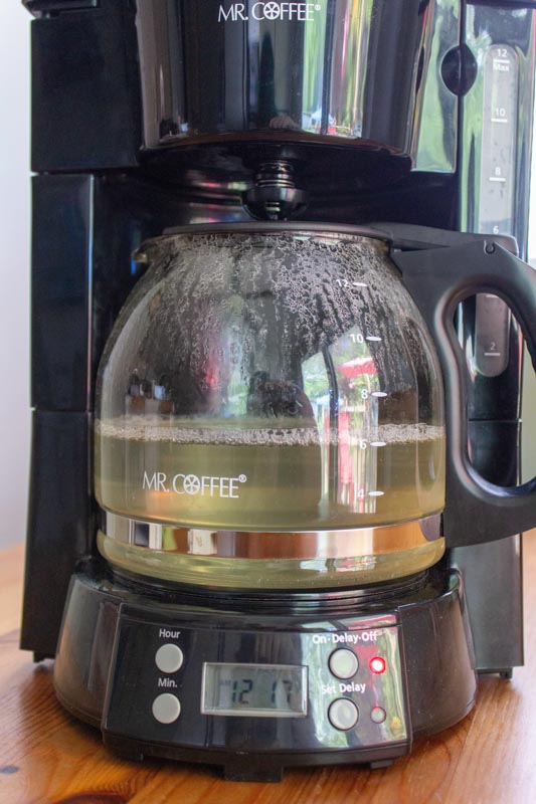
- Is the glass carafe at column 270, row 414 small enough across to fit a 7 cm opening? Return JSON.
- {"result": false}
- what is distance of the control panel at column 259, row 684 to the camera
Answer in centimetres. Return JSON.
- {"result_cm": 55.5}
- Range to the glass carafe at column 270, row 414 (centimetres)? Return JSON.
- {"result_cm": 58.2}
- Report the longest visible dimension of the control panel at column 259, row 684. Answer in centimetres. Return JSON.
- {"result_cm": 12.1}
- I need the length of the digital clock display at column 254, row 689. Answer in centimetres. Return JSON.
- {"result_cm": 4.3}
- Can u tell how long the chrome band on carafe at column 271, row 539 is
Answer in centimetres. Return JSON.
- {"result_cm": 14.3}
